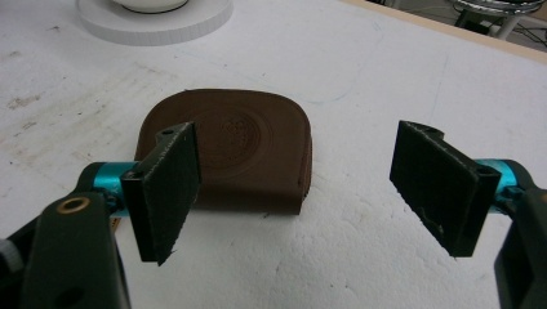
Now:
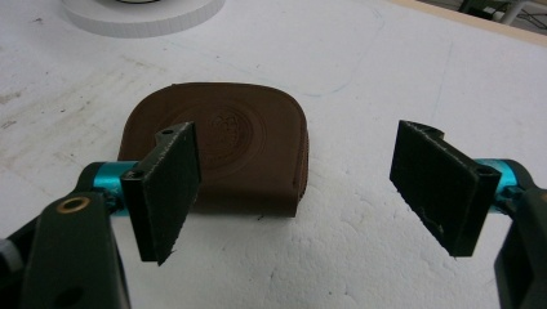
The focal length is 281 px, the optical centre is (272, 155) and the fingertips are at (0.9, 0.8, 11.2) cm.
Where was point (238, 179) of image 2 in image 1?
[246, 179]
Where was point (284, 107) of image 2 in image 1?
[289, 112]
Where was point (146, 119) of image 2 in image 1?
[159, 122]
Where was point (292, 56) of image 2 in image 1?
[296, 65]
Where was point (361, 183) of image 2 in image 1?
[361, 185]
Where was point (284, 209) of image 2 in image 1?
[289, 207]
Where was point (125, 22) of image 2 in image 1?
[138, 31]
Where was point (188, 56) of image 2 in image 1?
[198, 63]
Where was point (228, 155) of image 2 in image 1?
[238, 156]
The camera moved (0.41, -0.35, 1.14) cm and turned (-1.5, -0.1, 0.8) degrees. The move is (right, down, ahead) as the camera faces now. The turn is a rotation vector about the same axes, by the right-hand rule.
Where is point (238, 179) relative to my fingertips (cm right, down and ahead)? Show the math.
In image 1: (246, 179)
Lens distortion: small
Without the rotation = (246, 179) rotated by (1.5, 0.1, -0.8) degrees = (247, 172)
Disparity in x = 247 − 238 = 9 px, too small to triangulate
Depth ≈ 14.6 cm
Right of the camera = (x − centre x) × depth ÷ focal length = (238 − 272) × 14.6 ÷ 281 = -1.8 cm
Down from the camera = (y − centre y) × depth ÷ focal length = (179 − 155) × 14.6 ÷ 281 = 1.2 cm
From the fingertips = (right, down, depth) − fingertips = (-1.8, 1.2, 14.6) − (0.9, 0.8, 11.2) = (-2.7, 0.4, 3.4) cm
Between the fingers? no
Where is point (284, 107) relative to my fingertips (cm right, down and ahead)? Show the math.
In image 1: (289, 112)
Lens distortion: small
Without the rotation = (289, 112) rotated by (1.5, 0.1, -0.8) degrees = (289, 104)
Disparity in x = 289 − 284 = 5 px, too small to triangulate
Depth ≈ 17.4 cm
Right of the camera = (x − centre x) × depth ÷ focal length = (284 − 272) × 17.4 ÷ 281 = 0.7 cm
Down from the camera = (y − centre y) × depth ÷ focal length = (107 − 155) × 17.4 ÷ 281 = -3.0 cm
From the fingertips = (right, down, depth) − fingertips = (0.7, -3.0, 17.4) − (0.9, 0.8, 11.2) = (-0.2, -3.8, 6.2) cm
Between the fingers? no
